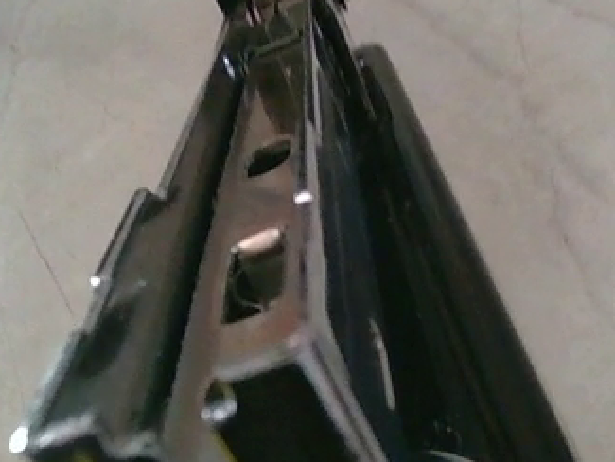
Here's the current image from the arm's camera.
distance camera the spot at (87, 228)
(Unit: centimetres) -> 24.9 cm from the camera.
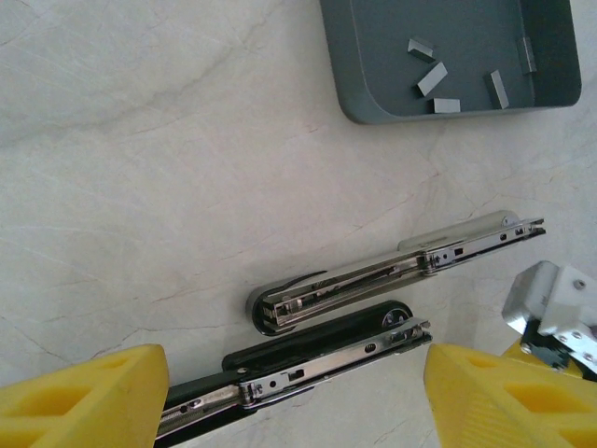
distance camera the spot at (374, 261)
(Unit: centimetres) -> 25.9 cm from the camera.
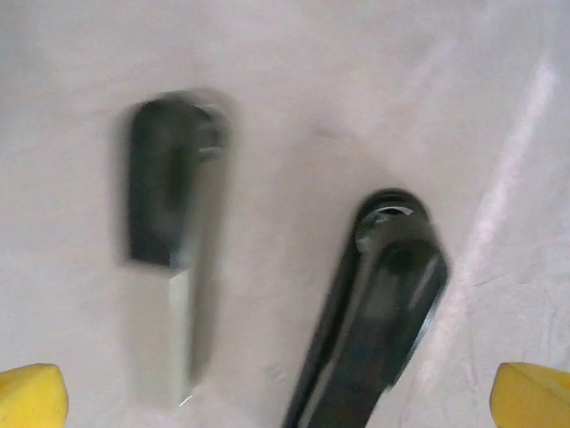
distance camera the spot at (424, 72)
(Unit: centimetres) -> 19.3 cm from the camera.
